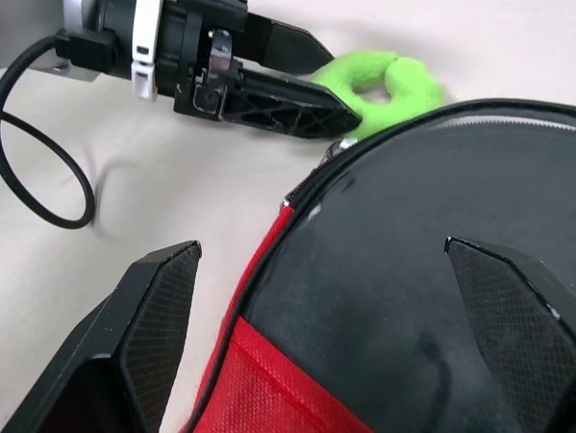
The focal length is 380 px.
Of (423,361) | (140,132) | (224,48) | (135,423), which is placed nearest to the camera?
(135,423)

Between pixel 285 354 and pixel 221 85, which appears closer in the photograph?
pixel 285 354

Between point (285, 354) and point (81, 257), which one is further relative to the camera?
point (81, 257)

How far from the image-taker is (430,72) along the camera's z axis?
24.5 cm

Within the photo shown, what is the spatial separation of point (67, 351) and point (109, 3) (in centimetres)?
17.8

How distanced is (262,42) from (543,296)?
0.219 meters

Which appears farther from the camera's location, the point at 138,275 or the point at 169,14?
the point at 169,14

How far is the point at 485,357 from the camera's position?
0.086 m

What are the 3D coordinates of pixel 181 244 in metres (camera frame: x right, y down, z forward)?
(-0.028, 0.007, 0.099)

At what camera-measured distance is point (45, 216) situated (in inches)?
8.19

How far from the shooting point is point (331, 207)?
0.555 feet

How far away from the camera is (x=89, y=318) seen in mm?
66

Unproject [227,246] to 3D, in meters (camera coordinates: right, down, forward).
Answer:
(-0.032, 0.016, 0.198)

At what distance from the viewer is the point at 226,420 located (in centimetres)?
12.7

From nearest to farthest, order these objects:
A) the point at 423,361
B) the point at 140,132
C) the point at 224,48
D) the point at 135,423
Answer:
1. the point at 135,423
2. the point at 423,361
3. the point at 224,48
4. the point at 140,132

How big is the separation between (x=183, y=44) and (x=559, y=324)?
18.8cm

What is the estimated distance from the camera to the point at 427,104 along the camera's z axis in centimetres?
20.8

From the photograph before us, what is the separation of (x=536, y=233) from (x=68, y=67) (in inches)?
9.16

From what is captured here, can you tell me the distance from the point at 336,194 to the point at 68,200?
180mm

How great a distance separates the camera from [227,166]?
23.3 cm

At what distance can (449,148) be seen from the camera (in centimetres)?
18.7

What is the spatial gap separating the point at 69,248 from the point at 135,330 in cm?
18.8

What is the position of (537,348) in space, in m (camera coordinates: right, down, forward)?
(0.046, 0.024, 0.069)
